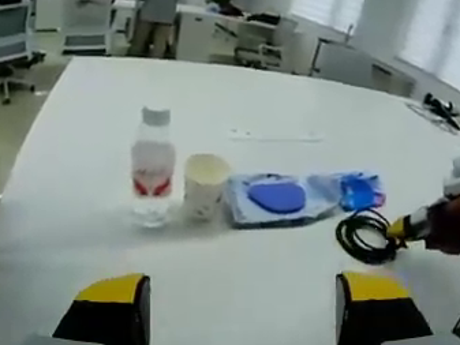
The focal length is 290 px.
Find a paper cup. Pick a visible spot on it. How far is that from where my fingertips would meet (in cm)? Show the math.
Where the fingertips would meet: pixel (237, 263), depth ~ 12.4 cm
Paper cup: pixel (208, 172), depth ~ 40.9 cm
Ahead = object depth - fingertip depth = 40.9 - 12.4 = 28.5 cm
Right of the fingertips ~ -4.7 cm
Down from the fingertips ~ -2.1 cm
Straight-line distance = sqrt(ahead**2 + right**2 + down**2) = sqrt(28.5**2 + (-4.7)**2 + (-2.1)**2) = 29.0 cm
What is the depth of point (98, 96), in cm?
70.8
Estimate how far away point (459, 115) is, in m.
1.535
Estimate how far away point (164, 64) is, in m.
1.044
